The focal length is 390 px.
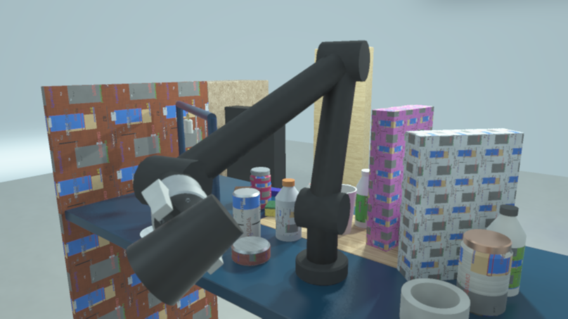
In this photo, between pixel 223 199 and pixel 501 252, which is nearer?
pixel 501 252

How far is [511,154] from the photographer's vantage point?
740 mm

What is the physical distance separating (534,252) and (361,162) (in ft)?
5.874

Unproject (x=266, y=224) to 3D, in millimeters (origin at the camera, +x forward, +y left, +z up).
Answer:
(1064, 47, -176)

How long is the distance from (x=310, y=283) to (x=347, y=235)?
0.846 ft

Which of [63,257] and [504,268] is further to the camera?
[63,257]

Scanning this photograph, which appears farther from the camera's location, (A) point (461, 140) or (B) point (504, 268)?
(A) point (461, 140)

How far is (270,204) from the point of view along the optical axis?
3.719 feet

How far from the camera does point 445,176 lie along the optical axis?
730mm

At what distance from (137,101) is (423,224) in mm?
999

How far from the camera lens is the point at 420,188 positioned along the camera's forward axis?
0.728 meters

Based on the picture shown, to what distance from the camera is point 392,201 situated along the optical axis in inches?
34.64

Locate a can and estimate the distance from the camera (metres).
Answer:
(250,251), 0.830 metres

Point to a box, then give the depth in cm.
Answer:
(390, 169), 85.8 cm

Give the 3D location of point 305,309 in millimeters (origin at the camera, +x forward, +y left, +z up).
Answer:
(688, -38, -262)

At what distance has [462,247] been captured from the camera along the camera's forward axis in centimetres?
67.5

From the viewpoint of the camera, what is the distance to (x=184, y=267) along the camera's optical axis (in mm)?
381

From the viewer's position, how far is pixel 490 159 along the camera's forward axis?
73.5cm

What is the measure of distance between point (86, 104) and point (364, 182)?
2.796 feet
